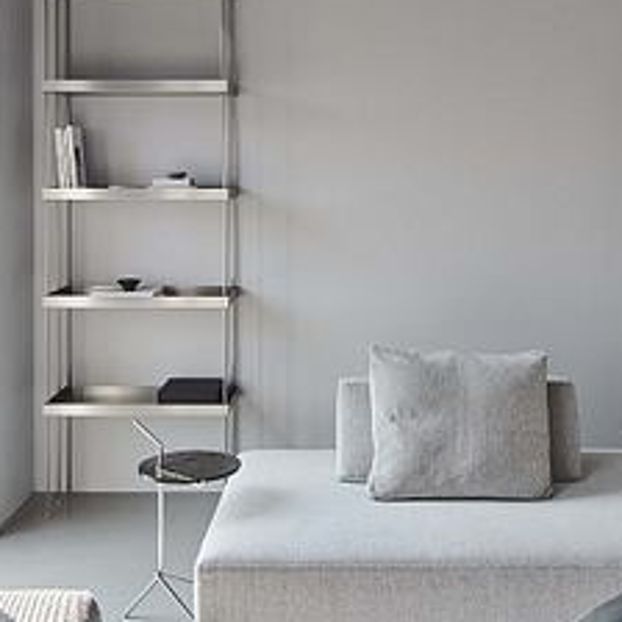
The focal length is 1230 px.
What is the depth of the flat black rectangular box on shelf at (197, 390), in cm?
514.5
